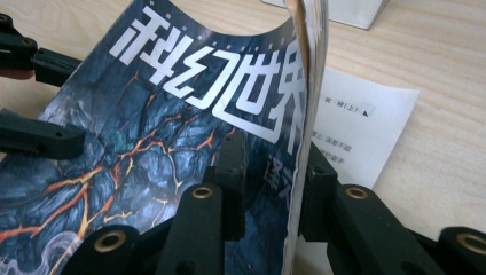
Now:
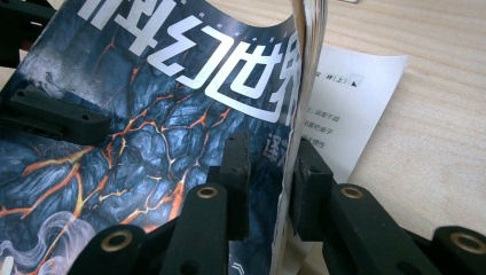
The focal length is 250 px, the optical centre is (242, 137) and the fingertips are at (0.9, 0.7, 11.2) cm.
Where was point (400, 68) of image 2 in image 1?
[412, 100]
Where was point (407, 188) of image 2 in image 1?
[418, 225]
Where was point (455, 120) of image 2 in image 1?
[467, 158]
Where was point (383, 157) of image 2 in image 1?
[394, 192]
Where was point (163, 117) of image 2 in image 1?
[170, 138]
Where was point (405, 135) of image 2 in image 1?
[417, 170]
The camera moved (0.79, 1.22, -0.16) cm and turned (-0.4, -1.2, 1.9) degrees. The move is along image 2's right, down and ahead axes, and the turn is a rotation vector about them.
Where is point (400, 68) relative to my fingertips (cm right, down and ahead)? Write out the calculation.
Same point in image 1: (412, 100)
Lens distortion: small
Without the rotation = (412, 100) rotated by (0.4, 1.2, -1.9) degrees = (419, 92)
Disparity in y = 92 − 68 = 24 px
Pixels from centre = 92 − 137 = -45 px
Depth = (focal length × move down − pixels from centre × move ahead) ÷ disparity = (250 × 1.22 − (-45) × (-0.16)) ÷ 24 = (305 − 7.2) ÷ 24 = 297.8 ÷ 24 = 12.4 cm
Right of the camera = (x − centre x) × depth ÷ focal length = (400 − 242) × 12.4 ÷ 250 = 7.8 cm
Down from the camera = (y − centre y) × depth ÷ focal length = (68 − 137) × 12.4 ÷ 250 = -3.4 cm
Offset = (right, down, depth) − fingertips = (7.8, -3.4, 12.4) − (0.9, 0.7, 11.2) = (6.9, -4.1, 1.2) cm
Between the fingers? no
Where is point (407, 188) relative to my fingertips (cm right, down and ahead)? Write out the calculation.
Same point in image 1: (418, 225)
Lens distortion: small
Without the rotation = (418, 225) rotated by (0.4, 1.2, -1.9) degrees = (428, 218)
Disparity in y = 218 − 188 = 30 px
Pixels from centre = 218 − 137 = 81 px
Depth = (focal length × move down − pixels from centre × move ahead) ÷ disparity = (250 × 1.22 − 81 × (-0.16)) ÷ 30 = (305 − (-12.96)) ÷ 30 = 317.96 ÷ 30 = 10.6 cm
Right of the camera = (x − centre x) × depth ÷ focal length = (407 − 242) × 10.6 ÷ 250 = 7.0 cm
Down from the camera = (y − centre y) × depth ÷ focal length = (188 − 137) × 10.6 ÷ 250 = 2.2 cm
Offset = (right, down, depth) − fingertips = (7.0, 2.2, 10.6) − (0.9, 0.7, 11.2) = (6.1, 1.5, -0.6) cm
Between the fingers? no
